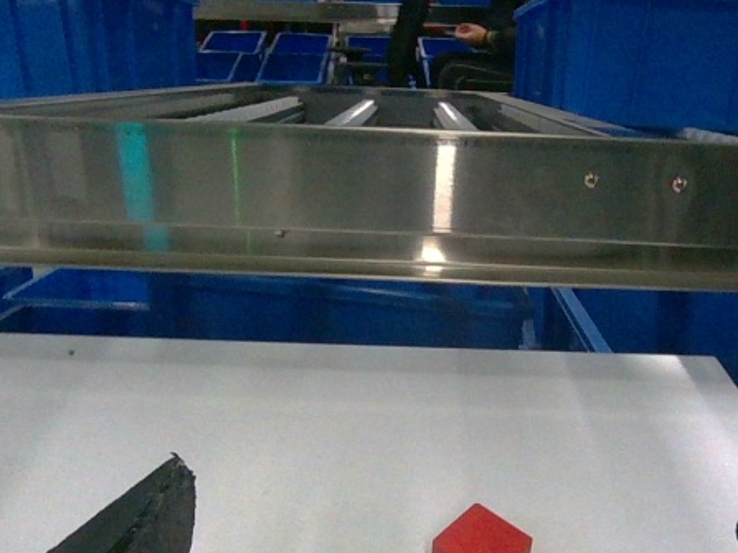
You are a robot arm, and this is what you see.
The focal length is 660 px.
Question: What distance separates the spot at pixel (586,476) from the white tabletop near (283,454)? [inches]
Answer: ~7.6in

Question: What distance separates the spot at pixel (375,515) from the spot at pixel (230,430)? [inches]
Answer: ~5.0in

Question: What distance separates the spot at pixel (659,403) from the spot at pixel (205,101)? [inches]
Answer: ~29.1in

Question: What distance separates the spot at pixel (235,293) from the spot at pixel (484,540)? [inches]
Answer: ~22.8in

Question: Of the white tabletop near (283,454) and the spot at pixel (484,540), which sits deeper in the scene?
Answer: The white tabletop near (283,454)

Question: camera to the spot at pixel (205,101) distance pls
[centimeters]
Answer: ~95.8cm

